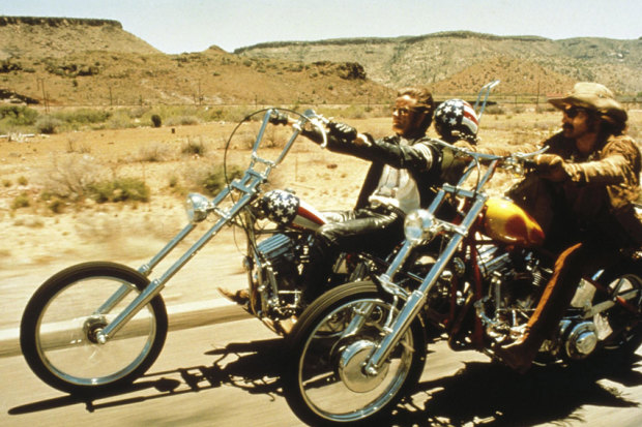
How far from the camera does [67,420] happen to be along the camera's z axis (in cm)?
307

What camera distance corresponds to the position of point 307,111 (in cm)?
317

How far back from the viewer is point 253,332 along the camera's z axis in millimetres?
4406

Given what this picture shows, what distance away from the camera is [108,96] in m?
63.8

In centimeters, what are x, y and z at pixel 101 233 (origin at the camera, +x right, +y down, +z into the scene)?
(-256, 23, 675)

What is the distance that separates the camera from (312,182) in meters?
12.3

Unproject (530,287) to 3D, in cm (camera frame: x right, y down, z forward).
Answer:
(128, 46, 353)

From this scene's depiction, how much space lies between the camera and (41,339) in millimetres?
3195

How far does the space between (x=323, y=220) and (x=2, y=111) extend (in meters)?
37.7

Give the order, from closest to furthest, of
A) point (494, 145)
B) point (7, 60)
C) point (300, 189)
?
point (300, 189), point (494, 145), point (7, 60)

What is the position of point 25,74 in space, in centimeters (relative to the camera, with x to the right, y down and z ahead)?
(-3432, -1611, 6712)

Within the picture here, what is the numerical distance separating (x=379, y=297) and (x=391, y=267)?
0.16m

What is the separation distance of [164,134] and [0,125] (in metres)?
8.31

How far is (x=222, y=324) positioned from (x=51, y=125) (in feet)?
83.7

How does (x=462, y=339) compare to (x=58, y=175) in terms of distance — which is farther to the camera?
(x=58, y=175)

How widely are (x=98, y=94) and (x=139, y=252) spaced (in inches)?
2493

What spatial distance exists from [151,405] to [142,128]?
27697 millimetres

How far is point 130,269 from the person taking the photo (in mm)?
3297

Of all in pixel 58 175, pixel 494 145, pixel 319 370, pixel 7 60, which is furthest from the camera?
pixel 7 60

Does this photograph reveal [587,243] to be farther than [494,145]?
No

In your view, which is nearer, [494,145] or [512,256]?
[512,256]

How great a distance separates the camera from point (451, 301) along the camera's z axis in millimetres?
3379

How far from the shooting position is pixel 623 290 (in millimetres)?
4082
